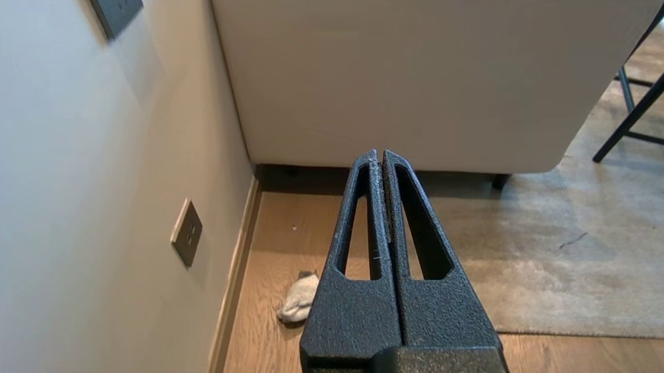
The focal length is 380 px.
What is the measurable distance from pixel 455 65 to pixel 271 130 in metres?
0.455

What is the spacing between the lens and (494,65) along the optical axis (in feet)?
2.550

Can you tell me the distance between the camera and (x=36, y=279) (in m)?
0.328

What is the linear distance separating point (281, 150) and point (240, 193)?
153 millimetres

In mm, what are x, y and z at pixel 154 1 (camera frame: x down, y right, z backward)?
(-245, -234, -507)

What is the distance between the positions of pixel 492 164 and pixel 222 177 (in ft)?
2.278

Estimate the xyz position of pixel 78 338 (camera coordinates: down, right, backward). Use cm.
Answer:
(15.1, -25.2, -38.6)

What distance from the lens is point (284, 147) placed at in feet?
3.252

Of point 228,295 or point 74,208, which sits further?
point 228,295

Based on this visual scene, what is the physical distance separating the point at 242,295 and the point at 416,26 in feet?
2.426

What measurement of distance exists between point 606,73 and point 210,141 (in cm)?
83.2

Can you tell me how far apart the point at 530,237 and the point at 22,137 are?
112.3 centimetres

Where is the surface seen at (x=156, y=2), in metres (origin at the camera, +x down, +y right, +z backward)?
(-0.244, -0.232, -0.508)

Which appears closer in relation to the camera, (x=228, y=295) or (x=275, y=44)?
(x=275, y=44)

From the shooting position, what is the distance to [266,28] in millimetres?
741

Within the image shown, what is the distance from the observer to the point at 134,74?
0.467 m

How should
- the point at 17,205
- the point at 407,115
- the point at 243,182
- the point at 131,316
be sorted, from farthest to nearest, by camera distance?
the point at 243,182 > the point at 407,115 > the point at 131,316 > the point at 17,205

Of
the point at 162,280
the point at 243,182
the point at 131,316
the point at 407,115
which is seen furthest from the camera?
the point at 243,182

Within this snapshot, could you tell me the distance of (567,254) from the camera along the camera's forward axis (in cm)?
102.7

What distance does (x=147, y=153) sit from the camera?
1.661 feet

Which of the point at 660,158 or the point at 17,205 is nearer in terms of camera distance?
the point at 17,205

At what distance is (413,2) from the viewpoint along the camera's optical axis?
2.249 feet

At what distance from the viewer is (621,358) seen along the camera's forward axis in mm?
858
